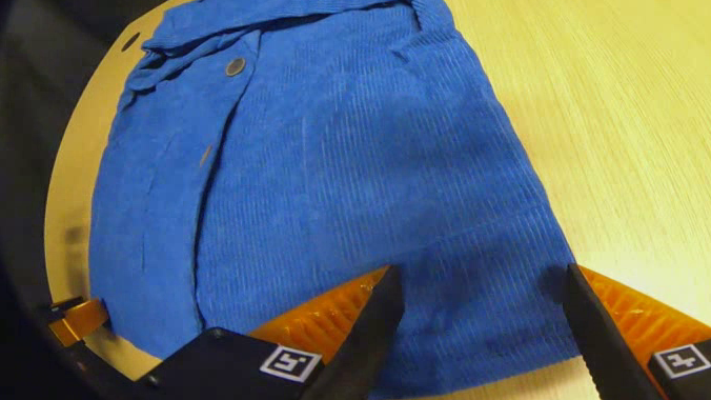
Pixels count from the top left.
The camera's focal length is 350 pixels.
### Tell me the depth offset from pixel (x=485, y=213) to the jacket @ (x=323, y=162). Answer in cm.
4.4 cm

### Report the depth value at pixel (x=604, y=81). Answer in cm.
16.4 cm

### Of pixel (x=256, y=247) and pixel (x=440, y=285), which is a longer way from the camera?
pixel (x=256, y=247)

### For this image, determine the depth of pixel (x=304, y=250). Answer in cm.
18.2 cm

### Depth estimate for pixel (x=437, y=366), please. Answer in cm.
13.8 cm

